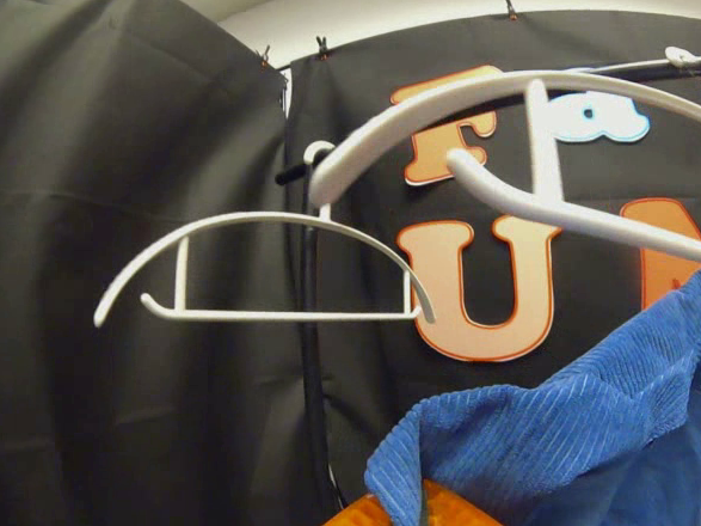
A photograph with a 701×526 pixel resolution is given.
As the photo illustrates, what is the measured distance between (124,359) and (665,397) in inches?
24.56

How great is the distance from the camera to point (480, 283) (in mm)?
659

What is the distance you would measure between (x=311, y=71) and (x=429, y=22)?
37.4 cm

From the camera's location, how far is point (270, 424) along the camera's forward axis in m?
0.723

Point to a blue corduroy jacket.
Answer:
(681,433)

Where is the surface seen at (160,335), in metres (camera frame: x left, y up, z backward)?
(0.318, -0.125, -0.566)

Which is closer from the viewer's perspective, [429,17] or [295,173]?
[295,173]

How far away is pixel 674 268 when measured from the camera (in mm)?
483

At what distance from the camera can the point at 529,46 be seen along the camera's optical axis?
689mm

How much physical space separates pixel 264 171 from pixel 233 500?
0.804 metres

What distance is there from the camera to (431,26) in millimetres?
816

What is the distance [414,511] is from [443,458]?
3.2cm

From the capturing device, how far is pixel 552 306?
59.2 cm

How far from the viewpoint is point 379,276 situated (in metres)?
0.838

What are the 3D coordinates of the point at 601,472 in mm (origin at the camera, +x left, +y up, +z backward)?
(-91, -89, -99)

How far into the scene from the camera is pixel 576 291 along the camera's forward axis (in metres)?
0.575

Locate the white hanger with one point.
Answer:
[609, 146]

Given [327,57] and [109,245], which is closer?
[109,245]

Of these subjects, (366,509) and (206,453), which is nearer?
(366,509)
